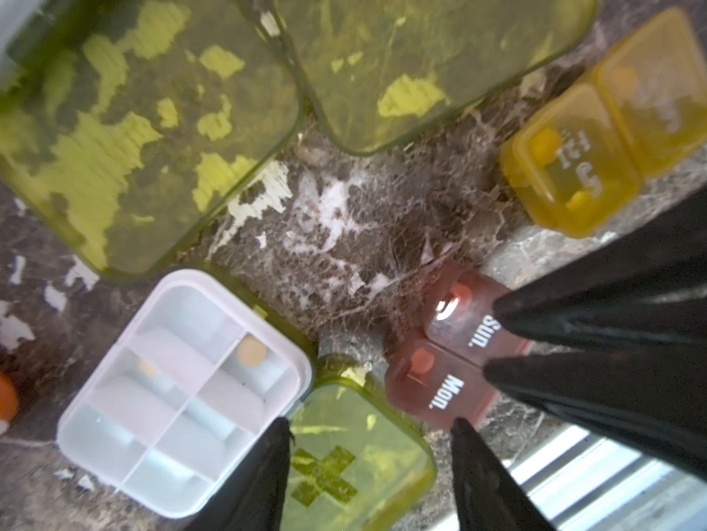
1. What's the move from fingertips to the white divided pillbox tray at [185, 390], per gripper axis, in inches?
2.6in to the left, then 0.0in up, then 0.6in forward.
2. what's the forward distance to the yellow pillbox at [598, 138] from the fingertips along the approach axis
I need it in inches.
1.5in.
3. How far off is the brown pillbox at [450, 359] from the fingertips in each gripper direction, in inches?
1.2in to the right, then 0.4in up, then 0.8in forward.
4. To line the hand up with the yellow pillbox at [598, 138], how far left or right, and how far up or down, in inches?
2.8in to the right, then 3.1in up.
